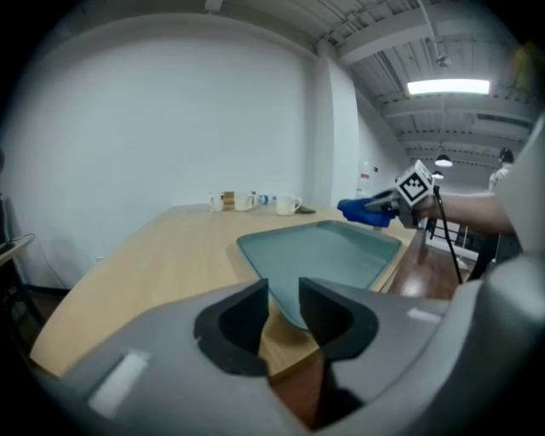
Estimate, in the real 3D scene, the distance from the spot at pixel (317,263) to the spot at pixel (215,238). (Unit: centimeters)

Roughly 24.2 cm.

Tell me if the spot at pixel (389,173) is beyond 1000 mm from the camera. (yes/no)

yes

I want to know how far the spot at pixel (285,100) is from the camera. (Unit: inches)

Close to 36.5 in.

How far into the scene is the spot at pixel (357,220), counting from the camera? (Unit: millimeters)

About 353 mm from the camera.

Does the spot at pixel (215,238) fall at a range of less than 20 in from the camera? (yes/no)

yes

